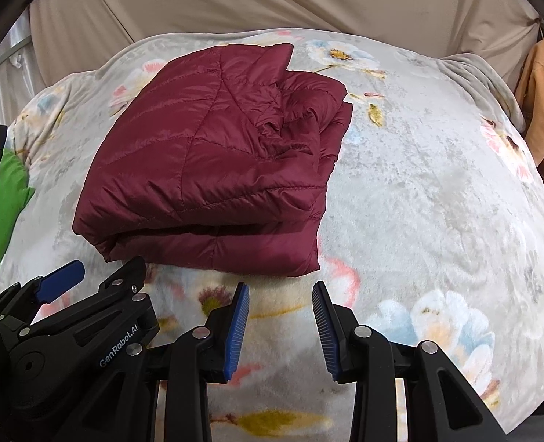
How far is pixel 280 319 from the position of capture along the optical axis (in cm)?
17.6

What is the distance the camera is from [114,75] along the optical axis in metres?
0.444

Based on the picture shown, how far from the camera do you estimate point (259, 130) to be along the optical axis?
0.175 metres

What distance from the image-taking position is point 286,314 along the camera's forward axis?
178 mm

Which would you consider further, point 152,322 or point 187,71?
point 187,71

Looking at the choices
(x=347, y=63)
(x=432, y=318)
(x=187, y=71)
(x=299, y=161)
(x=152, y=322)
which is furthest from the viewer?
(x=347, y=63)

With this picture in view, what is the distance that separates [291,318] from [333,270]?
58 mm

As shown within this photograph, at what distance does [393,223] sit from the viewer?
22.0cm

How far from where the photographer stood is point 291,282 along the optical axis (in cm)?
19.2

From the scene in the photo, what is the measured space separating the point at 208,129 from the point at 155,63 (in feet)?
1.755

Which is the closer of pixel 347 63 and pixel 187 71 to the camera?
pixel 187 71

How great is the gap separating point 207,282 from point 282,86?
210mm

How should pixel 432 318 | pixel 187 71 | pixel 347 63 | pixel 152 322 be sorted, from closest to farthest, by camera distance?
1. pixel 152 322
2. pixel 432 318
3. pixel 187 71
4. pixel 347 63

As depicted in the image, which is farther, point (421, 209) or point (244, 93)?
point (421, 209)

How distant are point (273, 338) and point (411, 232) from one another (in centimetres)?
17.8

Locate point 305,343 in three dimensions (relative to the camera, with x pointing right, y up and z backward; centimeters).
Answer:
(2.7, -9.9, -16.5)

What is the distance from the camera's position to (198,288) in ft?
0.644

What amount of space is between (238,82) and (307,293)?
21.0 cm

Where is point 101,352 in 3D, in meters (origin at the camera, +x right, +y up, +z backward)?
(-0.061, -0.045, -0.053)

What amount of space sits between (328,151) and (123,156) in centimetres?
18.1

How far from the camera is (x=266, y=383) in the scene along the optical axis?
150 millimetres

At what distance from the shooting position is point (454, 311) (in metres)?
0.164

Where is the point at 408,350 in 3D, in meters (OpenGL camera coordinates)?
(0.052, -0.049, -0.065)
